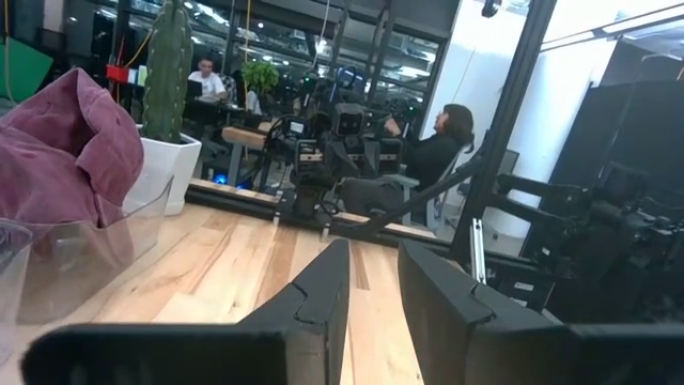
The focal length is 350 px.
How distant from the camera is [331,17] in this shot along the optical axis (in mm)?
4275

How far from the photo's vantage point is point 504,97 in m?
0.700

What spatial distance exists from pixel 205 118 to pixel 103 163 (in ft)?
13.988

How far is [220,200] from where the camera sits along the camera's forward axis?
0.739 metres

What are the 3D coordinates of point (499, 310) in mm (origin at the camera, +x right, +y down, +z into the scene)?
(28, 21, 63)

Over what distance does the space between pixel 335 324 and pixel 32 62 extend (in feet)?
19.021

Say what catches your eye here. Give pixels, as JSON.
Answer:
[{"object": "maroon hat", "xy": [64, 150]}]

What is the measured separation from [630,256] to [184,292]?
32.68 inches

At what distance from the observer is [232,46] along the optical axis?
4301mm

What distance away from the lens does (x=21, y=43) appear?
159.65 inches

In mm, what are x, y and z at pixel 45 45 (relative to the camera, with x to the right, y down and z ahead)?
(-3645, -1832, 4179)

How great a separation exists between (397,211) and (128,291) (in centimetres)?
51.4

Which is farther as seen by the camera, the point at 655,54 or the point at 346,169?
the point at 655,54

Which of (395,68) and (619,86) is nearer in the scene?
(619,86)

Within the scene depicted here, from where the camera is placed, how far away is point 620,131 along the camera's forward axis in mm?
2220

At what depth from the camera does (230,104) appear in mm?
4126

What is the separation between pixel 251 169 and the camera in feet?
9.431

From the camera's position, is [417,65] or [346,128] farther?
[417,65]
